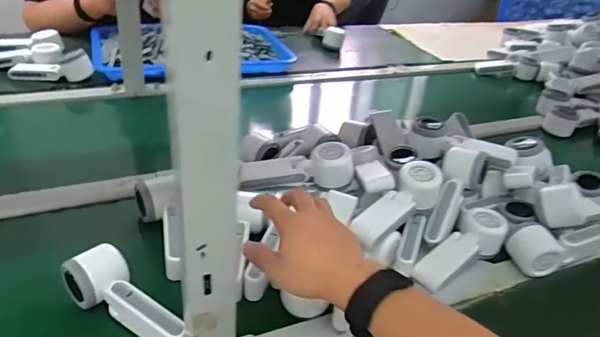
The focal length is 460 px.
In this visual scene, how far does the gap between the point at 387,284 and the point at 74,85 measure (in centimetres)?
85.7

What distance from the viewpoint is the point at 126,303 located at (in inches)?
18.94

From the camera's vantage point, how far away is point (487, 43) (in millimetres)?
1450

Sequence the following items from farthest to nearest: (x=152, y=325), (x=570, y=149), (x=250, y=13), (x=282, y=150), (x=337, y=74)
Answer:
1. (x=250, y=13)
2. (x=337, y=74)
3. (x=570, y=149)
4. (x=282, y=150)
5. (x=152, y=325)

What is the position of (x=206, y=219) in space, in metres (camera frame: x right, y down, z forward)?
(-0.069, 0.037, 0.335)

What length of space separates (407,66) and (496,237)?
0.699 metres

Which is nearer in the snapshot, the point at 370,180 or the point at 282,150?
the point at 370,180

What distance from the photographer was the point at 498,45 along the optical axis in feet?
4.692

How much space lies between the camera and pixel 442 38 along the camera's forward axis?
60.06 inches

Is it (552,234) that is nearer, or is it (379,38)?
(552,234)

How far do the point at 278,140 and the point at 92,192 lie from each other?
30.3 centimetres

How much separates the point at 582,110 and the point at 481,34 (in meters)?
0.580

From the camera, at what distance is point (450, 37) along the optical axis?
1.522 meters

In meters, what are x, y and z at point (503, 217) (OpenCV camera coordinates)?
(0.282, 0.069, 0.633)

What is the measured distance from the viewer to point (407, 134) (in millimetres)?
766

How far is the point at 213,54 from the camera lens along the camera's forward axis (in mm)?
269

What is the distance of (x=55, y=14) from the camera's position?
1.219m

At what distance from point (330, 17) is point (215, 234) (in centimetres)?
118.3

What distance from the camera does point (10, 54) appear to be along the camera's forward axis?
101.5 cm

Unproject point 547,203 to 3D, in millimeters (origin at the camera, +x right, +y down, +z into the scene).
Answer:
(340, 47, 626)

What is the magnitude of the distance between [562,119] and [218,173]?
89.7 centimetres

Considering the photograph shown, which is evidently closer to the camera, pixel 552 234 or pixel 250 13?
pixel 552 234

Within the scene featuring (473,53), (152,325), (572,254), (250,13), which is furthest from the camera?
(250,13)
